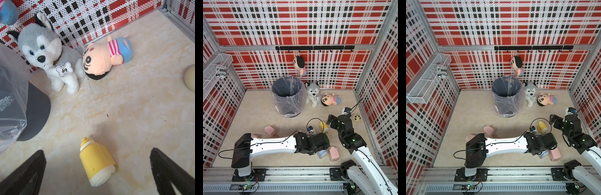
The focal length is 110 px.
Distance (the yellow sharpener at 95,162, pixel 120,18) (centimetres) = 56.3
Distance (pixel 26,32, pixel 34,162) (centimetres) = 31.9
Distance (pixel 159,175, pixel 90,105) (centimetres) = 29.7
Distance (pixel 111,15, pixel 182,76) (centimetres) = 39.3
camera range to the yellow sharpener at 95,162 (centimetres) = 21.1
pixel 120,18 camera depth (centimetres) = 51.0
